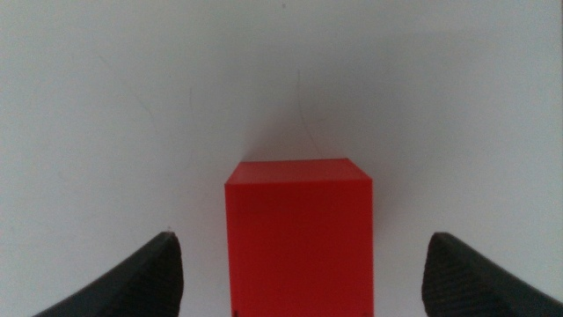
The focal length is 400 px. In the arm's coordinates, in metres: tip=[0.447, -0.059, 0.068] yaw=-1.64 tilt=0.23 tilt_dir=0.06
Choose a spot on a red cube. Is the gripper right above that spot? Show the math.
Red cube: pixel (300, 230)
Where the gripper would land: (302, 244)
Offset right in the picture ≈ -0.001 m
Offset up in the picture ≈ 0.005 m
Picture right, in the arm's axes = (cos(yaw), sin(yaw)) = (cos(-1.64), sin(-1.64)) = (-0.069, -0.998)
Picture up, in the arm's axes = (-sin(yaw), cos(yaw)) = (0.998, -0.069)
Move = offset right × picture right + offset up × picture up = -0.001 × (-0.069, -0.998) + 0.005 × (0.998, -0.069) = (0.005, 0.001) m
Target = tip + move = (0.447, -0.059) + (0.005, 0.001) = (0.452, -0.058) m
Length of the move = √(0.005² + 0.001²) = 0.005 m
Lined up (within 0.02 m)? 0.005 < 0.02, so yes
